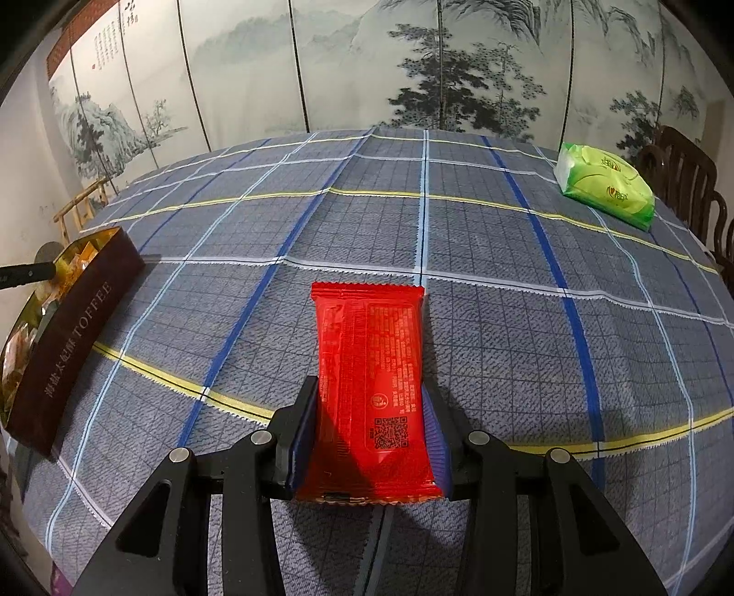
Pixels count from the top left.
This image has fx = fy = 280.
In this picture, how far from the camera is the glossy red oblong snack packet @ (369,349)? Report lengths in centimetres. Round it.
12 centimetres

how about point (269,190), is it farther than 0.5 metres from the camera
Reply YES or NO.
NO

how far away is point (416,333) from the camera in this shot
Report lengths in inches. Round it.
5 inches

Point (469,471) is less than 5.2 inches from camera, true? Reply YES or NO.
YES

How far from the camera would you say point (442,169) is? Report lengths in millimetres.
295 millimetres

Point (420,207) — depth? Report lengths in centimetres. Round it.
24 centimetres

